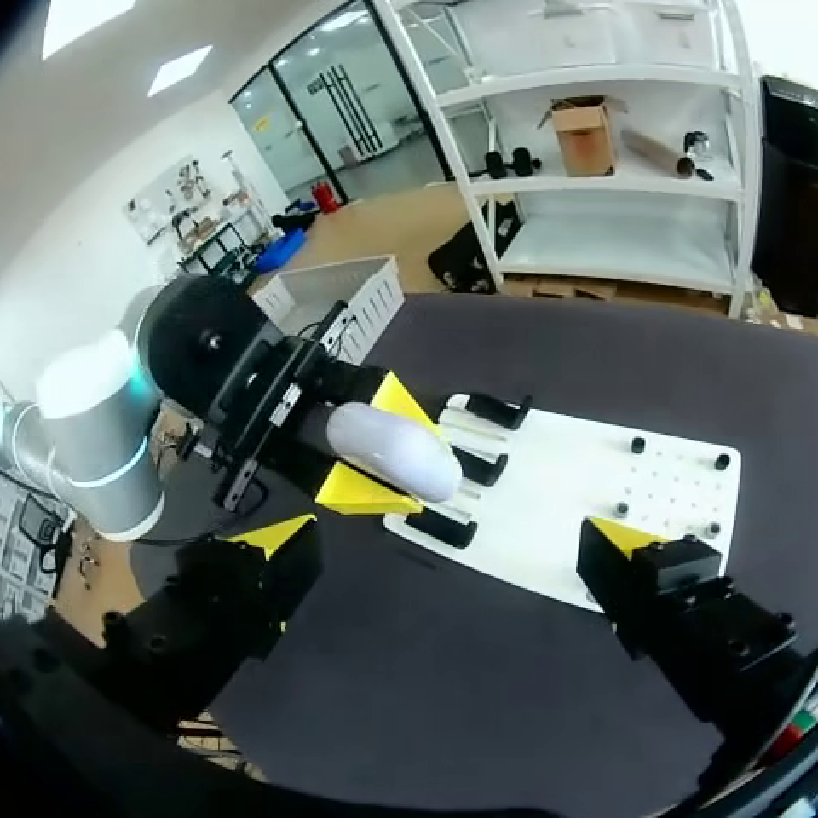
Input: What is the maximum extent of the case at (392,450)? [millimeters] Reply in plain English.
Output: 58 millimetres end to end.
Input: Give your best guess for how wide the case at (392,450) is. [millimeters] Reply in plain English.
Output: roughly 25 millimetres
Input: What's the z-distance of the case at (392,450) from the camera? [millimeters] Reply in plain English.
Output: That's 126 millimetres.
